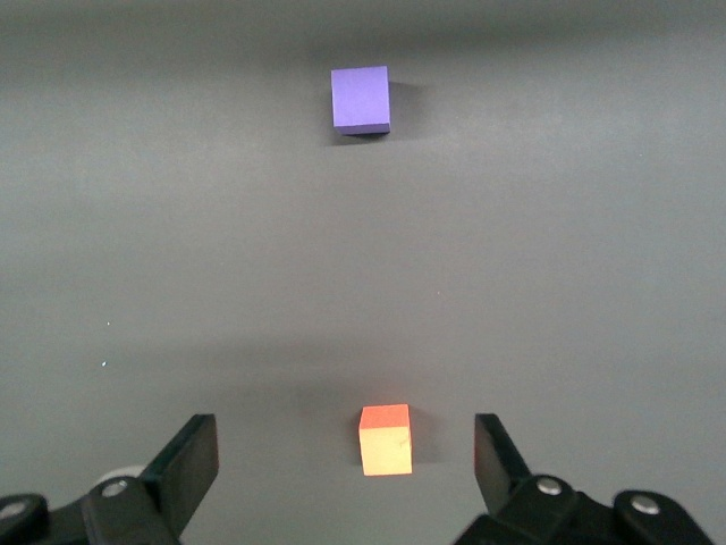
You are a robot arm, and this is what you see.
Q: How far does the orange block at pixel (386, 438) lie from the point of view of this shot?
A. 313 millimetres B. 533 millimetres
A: B
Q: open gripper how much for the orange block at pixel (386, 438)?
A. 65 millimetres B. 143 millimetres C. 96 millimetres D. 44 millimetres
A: A
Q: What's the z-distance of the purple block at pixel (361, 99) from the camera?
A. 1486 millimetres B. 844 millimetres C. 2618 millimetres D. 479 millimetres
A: D
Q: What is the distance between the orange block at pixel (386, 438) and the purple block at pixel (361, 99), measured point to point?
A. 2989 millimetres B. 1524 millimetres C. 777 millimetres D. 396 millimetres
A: D
